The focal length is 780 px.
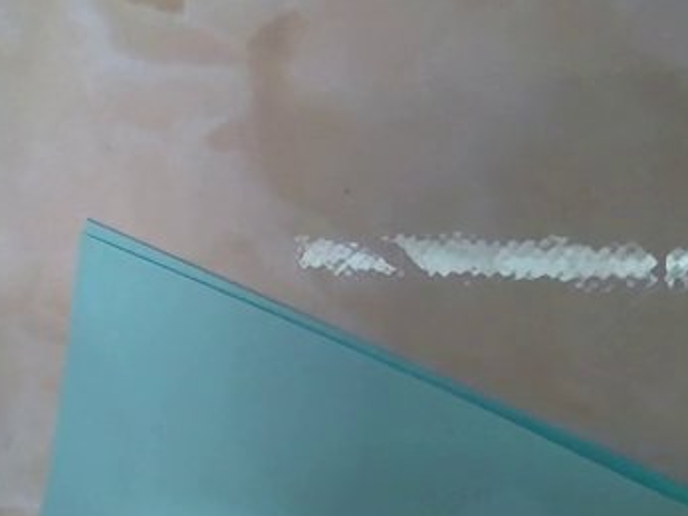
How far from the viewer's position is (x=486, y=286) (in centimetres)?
8.9

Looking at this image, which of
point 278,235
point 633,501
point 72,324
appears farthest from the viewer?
point 72,324

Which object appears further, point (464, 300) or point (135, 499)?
point (135, 499)

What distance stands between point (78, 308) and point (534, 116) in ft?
0.246

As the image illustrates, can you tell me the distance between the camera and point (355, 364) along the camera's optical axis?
0.322ft

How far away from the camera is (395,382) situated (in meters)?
0.095

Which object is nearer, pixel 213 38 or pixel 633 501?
pixel 633 501

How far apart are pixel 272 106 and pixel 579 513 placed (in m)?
0.062

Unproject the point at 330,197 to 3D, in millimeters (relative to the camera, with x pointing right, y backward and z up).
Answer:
(-2, -98, 7)

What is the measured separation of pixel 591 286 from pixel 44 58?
0.280ft

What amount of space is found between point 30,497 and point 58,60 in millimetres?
71

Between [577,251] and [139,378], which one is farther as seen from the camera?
[139,378]

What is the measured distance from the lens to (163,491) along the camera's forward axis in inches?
4.59

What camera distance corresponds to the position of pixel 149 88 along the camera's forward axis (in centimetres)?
11.1

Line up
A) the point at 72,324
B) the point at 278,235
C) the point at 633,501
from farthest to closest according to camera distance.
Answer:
the point at 72,324 > the point at 278,235 > the point at 633,501

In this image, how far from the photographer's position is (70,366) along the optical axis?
0.406 feet

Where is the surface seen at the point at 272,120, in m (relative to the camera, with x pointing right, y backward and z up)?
(-0.009, -0.101, 0.017)

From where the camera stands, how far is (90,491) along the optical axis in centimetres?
12.5

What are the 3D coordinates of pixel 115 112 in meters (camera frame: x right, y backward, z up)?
(-0.032, -0.114, 0.020)

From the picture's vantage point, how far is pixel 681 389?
7.9cm

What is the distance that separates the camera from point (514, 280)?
0.087 m

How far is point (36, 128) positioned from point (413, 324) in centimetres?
6.7

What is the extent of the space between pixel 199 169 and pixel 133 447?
4.4 centimetres
